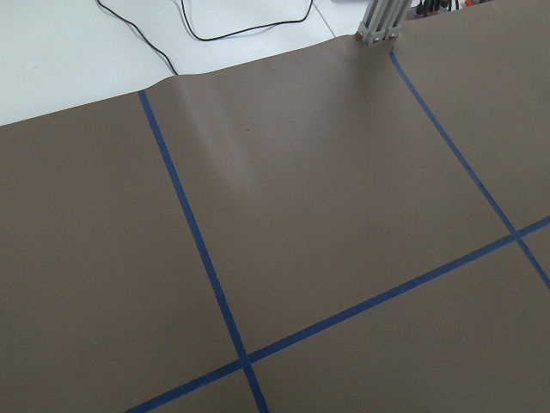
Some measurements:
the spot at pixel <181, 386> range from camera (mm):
427
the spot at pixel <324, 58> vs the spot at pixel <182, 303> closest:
spot at pixel <182, 303>
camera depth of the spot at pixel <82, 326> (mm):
441
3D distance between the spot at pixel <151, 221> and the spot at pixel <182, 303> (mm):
111
